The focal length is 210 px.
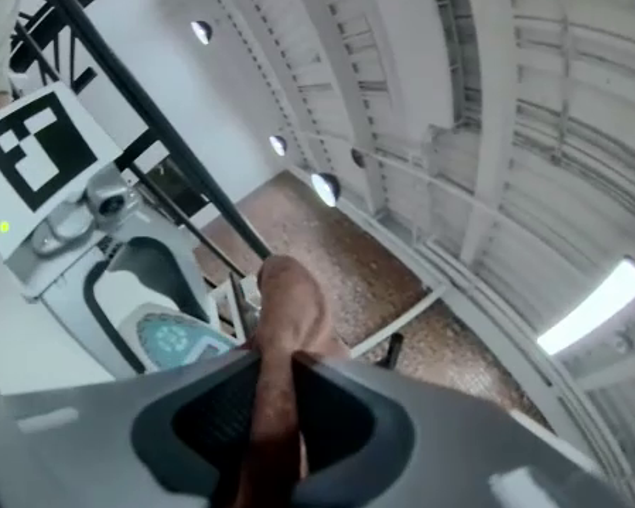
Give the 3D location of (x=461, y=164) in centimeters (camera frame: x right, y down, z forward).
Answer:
(152.0, -89.3, 195.1)

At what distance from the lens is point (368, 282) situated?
131.11 inches

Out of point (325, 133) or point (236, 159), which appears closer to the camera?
point (325, 133)

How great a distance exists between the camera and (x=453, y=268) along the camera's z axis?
2.585 meters

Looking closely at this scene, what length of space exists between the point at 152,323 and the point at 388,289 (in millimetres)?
3290

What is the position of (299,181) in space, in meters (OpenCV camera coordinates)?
(-0.488, -2.056, 5.830)

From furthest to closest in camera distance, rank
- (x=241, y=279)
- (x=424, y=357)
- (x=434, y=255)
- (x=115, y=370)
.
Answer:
(x=434, y=255) > (x=424, y=357) > (x=241, y=279) > (x=115, y=370)

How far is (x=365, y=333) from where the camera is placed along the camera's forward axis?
2.866 m

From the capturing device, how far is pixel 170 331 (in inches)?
5.14

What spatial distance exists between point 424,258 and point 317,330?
337.8 cm

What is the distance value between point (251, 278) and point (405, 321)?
2.313 m

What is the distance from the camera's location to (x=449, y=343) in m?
2.417

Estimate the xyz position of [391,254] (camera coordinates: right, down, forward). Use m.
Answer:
(1.217, 0.002, 3.499)

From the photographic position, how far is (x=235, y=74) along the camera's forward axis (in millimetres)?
3744

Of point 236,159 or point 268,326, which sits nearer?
point 268,326

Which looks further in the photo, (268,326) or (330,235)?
(330,235)

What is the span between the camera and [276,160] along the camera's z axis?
18.686ft

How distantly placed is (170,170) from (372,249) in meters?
4.922

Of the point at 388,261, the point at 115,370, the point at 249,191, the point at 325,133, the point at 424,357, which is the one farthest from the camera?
the point at 249,191

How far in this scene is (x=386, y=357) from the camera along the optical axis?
735 mm

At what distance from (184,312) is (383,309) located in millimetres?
3117

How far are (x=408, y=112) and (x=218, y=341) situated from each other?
226.8 centimetres

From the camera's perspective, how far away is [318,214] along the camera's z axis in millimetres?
4682
